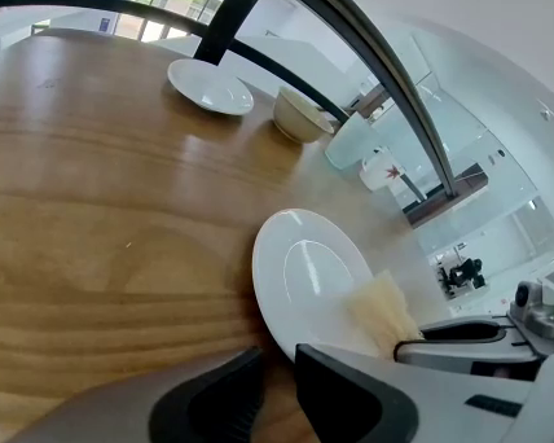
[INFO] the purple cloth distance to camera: Purple cloth not visible.
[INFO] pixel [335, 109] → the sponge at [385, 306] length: 22.8in.
